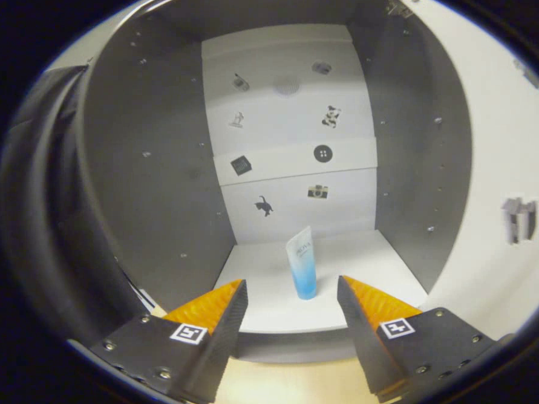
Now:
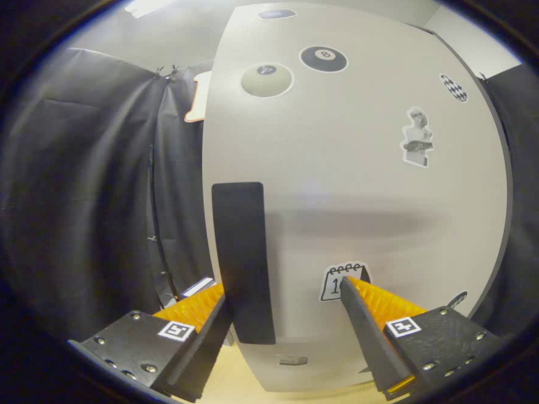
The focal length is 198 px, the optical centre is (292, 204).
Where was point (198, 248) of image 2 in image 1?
hidden
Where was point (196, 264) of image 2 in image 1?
hidden
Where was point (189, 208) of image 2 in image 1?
hidden
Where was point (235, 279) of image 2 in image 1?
moved
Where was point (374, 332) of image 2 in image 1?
on the gripper
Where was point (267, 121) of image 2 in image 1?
out of view
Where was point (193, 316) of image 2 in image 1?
on the gripper
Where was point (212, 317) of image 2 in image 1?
on the gripper
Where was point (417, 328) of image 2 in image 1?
on the gripper
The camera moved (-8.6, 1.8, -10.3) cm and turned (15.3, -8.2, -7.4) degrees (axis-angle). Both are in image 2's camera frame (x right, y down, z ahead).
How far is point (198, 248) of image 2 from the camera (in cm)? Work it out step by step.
Match in image 1: hidden, so can't triangulate
Depth ≈ 71.4 cm
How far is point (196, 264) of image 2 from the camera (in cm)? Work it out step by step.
Match in image 1: hidden, so can't triangulate
Depth ≈ 71.0 cm
